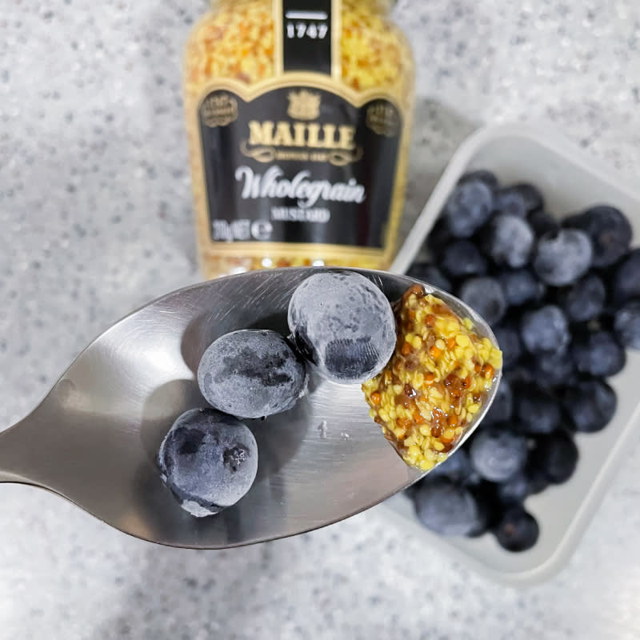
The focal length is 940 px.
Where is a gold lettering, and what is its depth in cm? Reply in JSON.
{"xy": [302, 135], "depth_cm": 26.4}
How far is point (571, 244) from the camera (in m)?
0.289
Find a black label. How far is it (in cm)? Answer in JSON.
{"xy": [299, 166], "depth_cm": 26.8}
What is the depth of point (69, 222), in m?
0.317
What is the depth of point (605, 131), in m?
0.324
